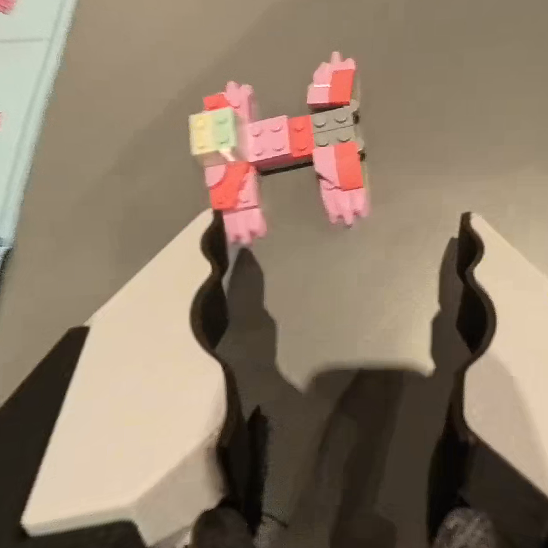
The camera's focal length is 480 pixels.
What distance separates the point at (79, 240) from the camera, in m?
0.22 m
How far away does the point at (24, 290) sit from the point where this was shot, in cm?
22 cm
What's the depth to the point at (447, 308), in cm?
16 cm
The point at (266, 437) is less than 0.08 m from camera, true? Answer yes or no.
no
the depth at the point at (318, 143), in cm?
18 cm
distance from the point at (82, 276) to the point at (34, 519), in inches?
6 in
